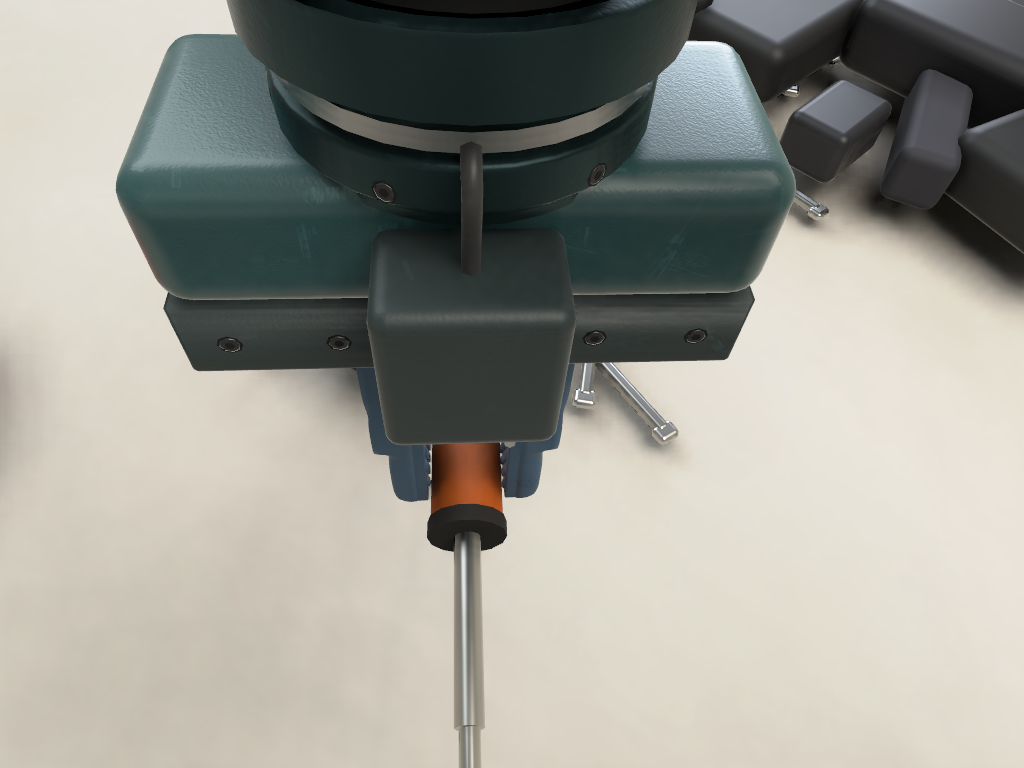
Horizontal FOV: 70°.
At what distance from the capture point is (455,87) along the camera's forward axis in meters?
0.087

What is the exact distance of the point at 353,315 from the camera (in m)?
0.136

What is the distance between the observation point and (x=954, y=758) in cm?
32.7

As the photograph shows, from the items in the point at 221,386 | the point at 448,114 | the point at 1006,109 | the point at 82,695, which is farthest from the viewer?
the point at 1006,109

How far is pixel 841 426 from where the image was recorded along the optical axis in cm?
42.9

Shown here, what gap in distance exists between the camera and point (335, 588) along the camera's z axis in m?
0.357

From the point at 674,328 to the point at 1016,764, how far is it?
32.1cm

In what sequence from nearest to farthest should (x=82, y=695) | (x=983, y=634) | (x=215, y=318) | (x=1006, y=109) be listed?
1. (x=215, y=318)
2. (x=82, y=695)
3. (x=983, y=634)
4. (x=1006, y=109)

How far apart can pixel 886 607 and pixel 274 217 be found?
0.365m

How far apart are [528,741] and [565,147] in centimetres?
29.0

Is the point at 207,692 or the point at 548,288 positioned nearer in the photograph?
the point at 548,288

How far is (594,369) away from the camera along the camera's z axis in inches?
16.79

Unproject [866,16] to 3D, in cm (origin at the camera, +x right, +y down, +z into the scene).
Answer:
(27.3, -28.3, 56.1)

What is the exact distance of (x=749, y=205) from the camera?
120 mm

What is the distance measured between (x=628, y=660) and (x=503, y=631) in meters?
0.061

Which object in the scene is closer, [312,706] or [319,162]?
[319,162]

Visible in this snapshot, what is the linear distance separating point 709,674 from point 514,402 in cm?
27.2

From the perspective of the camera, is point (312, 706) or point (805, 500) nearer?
point (312, 706)

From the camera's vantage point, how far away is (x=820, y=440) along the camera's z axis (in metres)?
0.423

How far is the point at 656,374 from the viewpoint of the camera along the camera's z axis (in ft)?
1.460

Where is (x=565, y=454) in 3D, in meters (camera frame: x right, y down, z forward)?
(0.030, 0.040, 0.409)

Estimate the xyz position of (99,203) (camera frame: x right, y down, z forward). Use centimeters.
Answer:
(-28.7, -12.6, 50.8)
